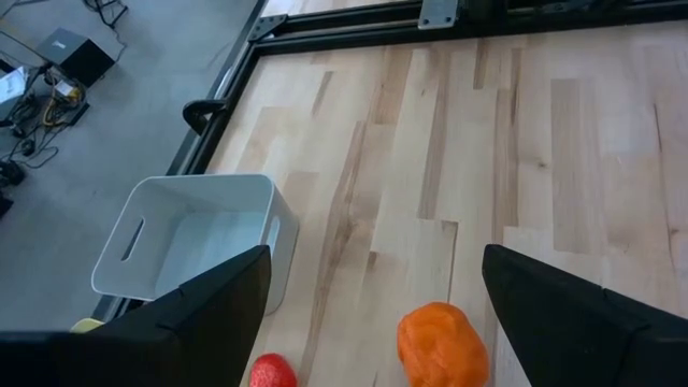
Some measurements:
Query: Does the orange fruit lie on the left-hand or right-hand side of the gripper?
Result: From what I can see, right.
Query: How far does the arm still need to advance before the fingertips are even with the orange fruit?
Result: Around 4.2 inches to go.
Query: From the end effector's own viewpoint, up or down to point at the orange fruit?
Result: Down, in its own frame.
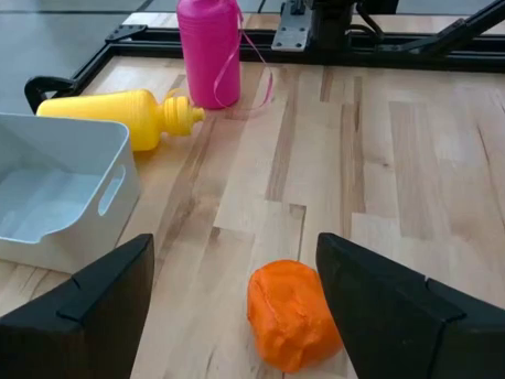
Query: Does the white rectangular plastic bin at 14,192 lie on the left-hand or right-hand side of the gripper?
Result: From what I can see, left.
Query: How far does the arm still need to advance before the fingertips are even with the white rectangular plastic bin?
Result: Around 11.4 inches to go.
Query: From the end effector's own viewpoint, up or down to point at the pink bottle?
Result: Up, in its own frame.
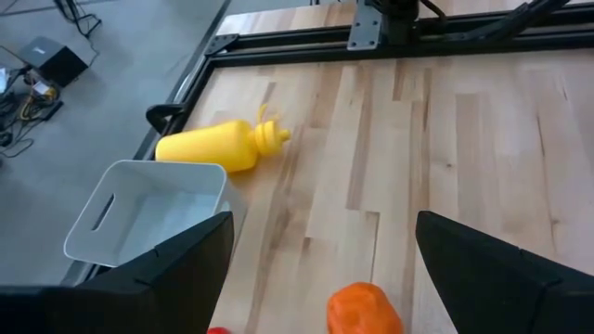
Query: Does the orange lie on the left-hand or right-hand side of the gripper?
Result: From what I can see, right.
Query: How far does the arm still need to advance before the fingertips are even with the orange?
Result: Around 4.2 inches to go.
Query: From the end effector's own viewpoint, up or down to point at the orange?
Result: Down, in its own frame.
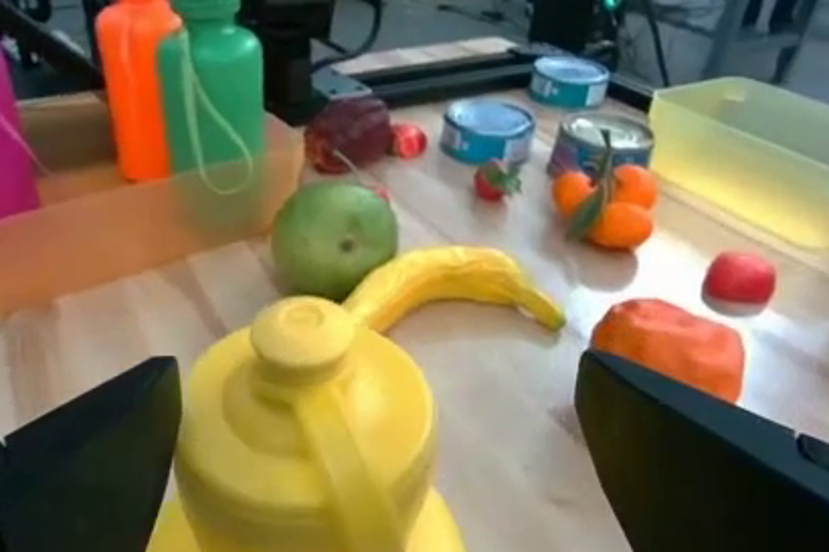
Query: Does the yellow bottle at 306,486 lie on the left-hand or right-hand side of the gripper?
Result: From what I can see, left.
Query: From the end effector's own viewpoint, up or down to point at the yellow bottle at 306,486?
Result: Down, in its own frame.
